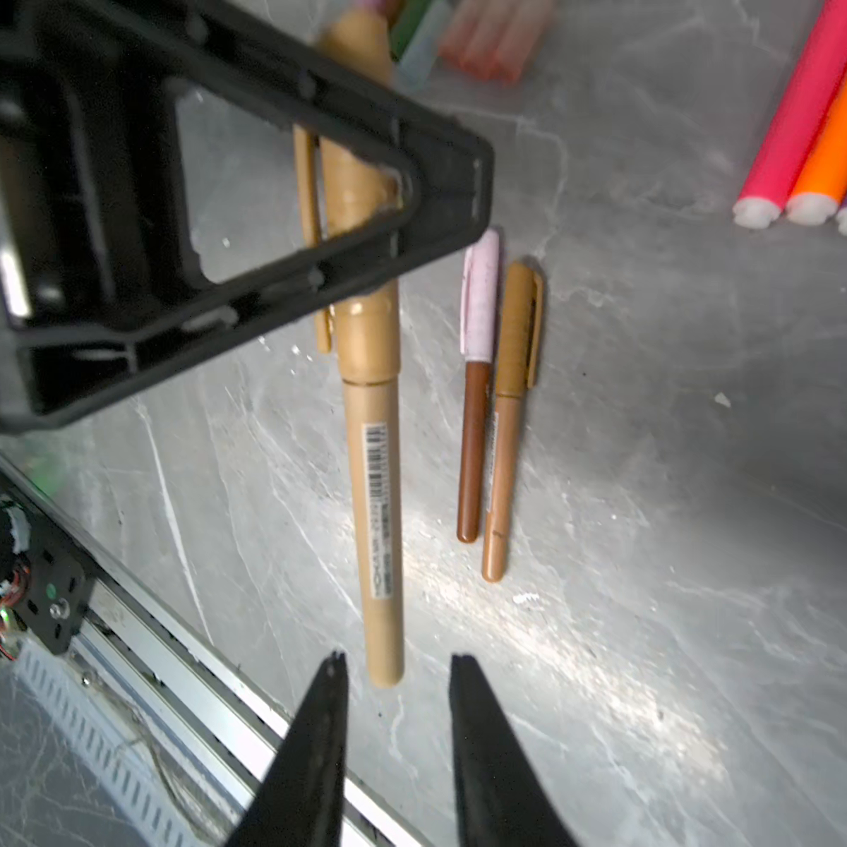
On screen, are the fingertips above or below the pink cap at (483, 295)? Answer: Below.
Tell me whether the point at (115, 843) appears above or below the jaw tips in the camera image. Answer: Below.
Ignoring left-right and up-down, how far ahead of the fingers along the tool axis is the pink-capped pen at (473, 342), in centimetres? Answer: About 15.2 centimetres.
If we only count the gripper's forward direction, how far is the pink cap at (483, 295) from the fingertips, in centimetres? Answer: About 16.1 centimetres.
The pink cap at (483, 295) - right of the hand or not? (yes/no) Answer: Yes.
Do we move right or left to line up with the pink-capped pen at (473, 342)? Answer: Right.
